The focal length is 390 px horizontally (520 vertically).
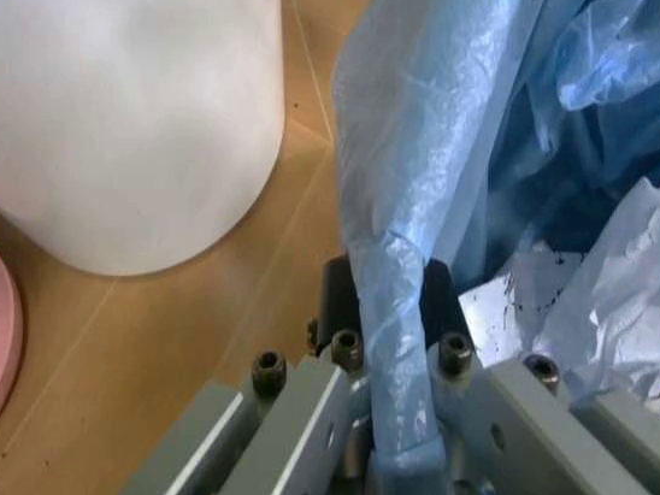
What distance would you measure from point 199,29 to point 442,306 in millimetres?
231

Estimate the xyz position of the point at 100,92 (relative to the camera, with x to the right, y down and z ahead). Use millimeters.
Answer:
(-146, -74, 252)

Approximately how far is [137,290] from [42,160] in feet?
0.533

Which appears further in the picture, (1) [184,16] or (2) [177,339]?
(2) [177,339]

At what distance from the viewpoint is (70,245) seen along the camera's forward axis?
0.379 metres

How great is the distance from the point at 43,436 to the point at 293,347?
241 mm

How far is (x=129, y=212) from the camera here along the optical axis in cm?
34.5

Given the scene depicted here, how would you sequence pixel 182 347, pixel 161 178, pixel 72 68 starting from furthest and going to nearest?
1. pixel 182 347
2. pixel 161 178
3. pixel 72 68

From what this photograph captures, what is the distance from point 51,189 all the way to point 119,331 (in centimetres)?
14.0

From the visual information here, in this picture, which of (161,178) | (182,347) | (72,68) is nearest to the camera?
(72,68)

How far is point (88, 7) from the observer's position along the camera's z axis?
0.702 feet

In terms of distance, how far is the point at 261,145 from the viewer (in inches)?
16.41

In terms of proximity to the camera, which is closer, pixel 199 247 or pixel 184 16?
pixel 184 16

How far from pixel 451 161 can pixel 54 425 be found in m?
0.428

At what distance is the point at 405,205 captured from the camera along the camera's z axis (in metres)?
0.101

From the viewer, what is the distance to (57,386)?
0.389m

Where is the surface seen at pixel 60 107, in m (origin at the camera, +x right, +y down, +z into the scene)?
(-0.170, -0.066, 0.251)

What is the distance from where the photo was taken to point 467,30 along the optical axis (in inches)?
4.07

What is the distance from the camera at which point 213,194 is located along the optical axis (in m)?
0.386

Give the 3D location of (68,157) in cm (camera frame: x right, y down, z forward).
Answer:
(-18.7, -4.8, 28.3)

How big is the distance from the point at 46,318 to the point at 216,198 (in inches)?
7.97

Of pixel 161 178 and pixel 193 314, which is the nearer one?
pixel 161 178

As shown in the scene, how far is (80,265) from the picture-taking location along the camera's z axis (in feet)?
1.354
